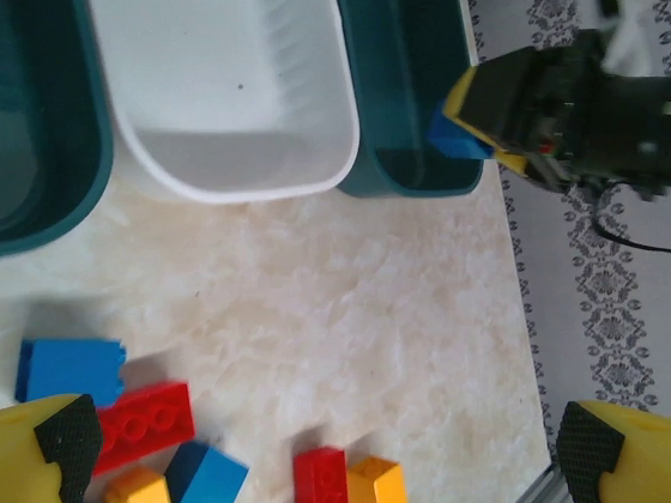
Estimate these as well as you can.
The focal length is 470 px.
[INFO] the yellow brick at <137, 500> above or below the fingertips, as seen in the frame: below
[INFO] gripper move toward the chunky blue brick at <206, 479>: 2.6 inches to the left, 6.1 inches down, 4.1 inches forward
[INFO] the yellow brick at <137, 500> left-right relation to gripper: left
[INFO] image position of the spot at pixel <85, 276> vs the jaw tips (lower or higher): higher
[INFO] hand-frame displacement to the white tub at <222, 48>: 3.0 inches to the left, 2.1 inches up, 11.4 inches forward
